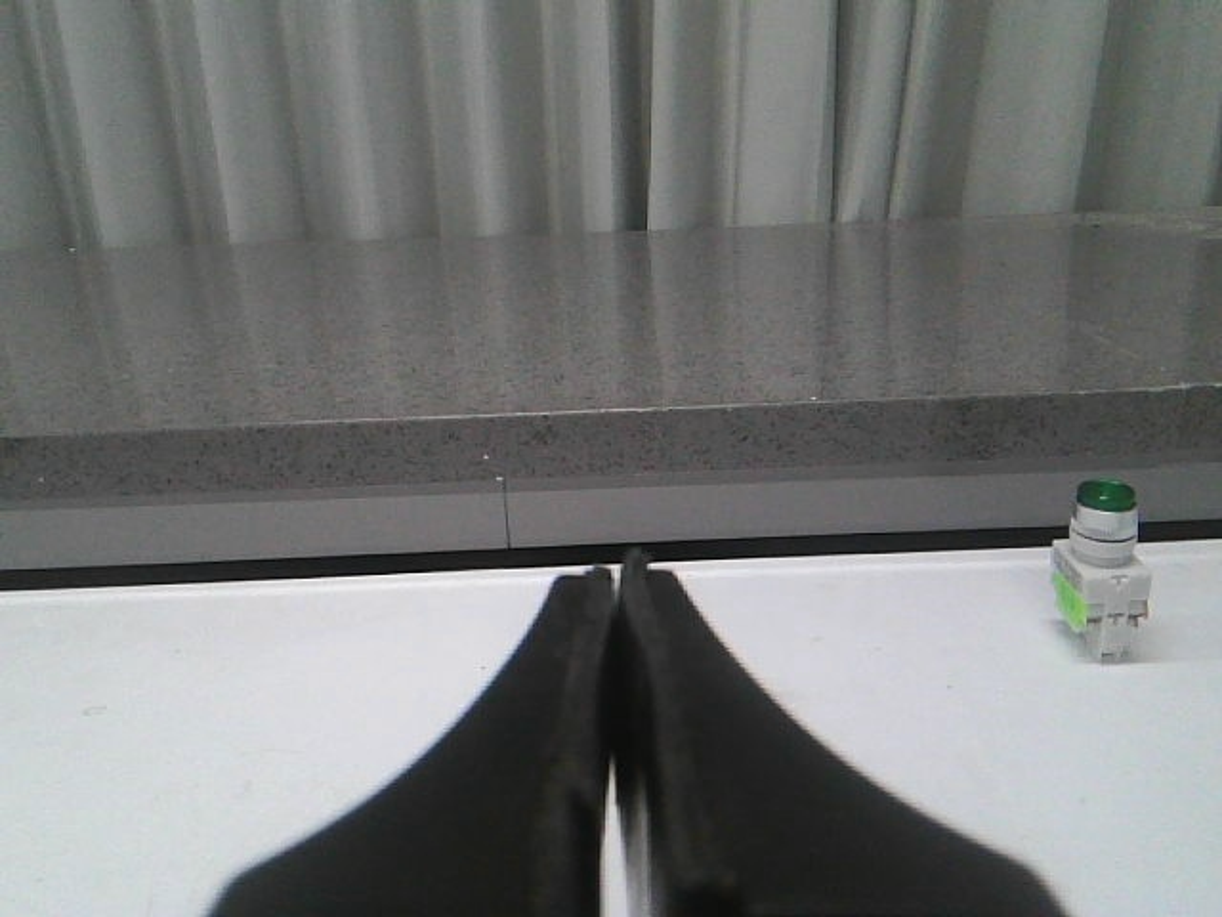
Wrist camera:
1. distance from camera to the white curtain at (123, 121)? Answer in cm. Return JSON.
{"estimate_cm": 107.5}
